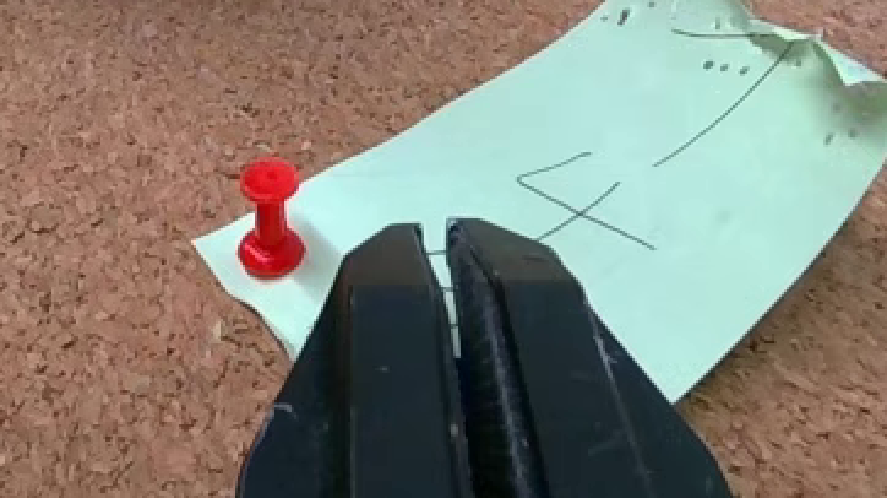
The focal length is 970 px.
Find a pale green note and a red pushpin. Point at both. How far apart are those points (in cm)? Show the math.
Pale green note: pixel (687, 143), depth ~ 12.2 cm
Red pushpin: pixel (268, 251), depth ~ 11.3 cm
Gap in the image plane ~ 5.4 cm
Depth gap = 12.2 - 11.3 = 0.9 cm
Distance = sqrt(gap in the image plane**2 + depth gap**2) = sqrt(5.4**2 + 0.9**2) = 5.5 cm
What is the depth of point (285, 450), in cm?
6.8
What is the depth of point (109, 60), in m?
0.14
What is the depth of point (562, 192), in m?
0.12
